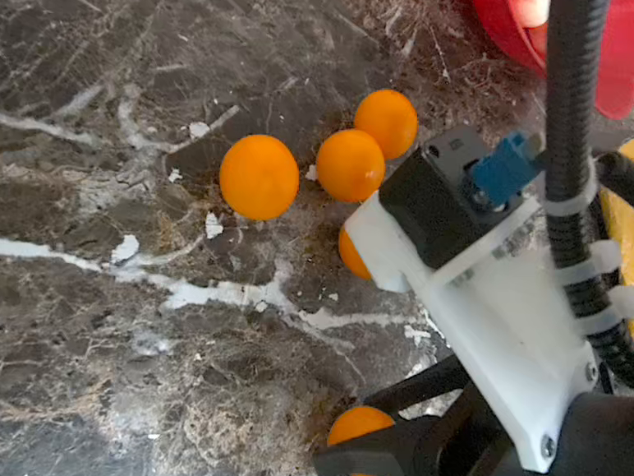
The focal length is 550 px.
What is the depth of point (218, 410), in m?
0.226
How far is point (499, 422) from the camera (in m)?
0.174
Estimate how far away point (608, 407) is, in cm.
16.7
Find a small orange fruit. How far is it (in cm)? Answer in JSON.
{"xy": [258, 177], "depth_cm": 22.0}
